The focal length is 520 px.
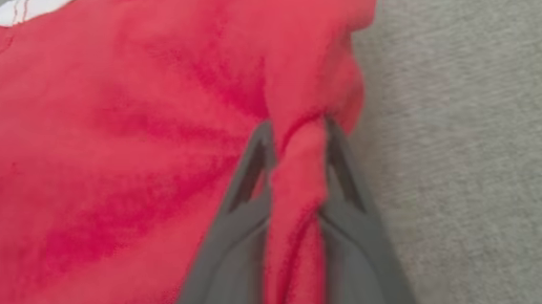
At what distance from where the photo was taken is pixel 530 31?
0.171m

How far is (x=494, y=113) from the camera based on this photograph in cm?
15.8

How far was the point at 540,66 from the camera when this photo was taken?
6.37 inches

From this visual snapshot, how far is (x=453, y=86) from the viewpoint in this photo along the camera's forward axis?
0.169m

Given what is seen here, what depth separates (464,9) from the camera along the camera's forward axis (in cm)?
18.7

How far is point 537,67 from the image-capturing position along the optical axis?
16.2 cm

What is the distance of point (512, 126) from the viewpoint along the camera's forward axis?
0.153m

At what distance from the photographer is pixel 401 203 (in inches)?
5.94
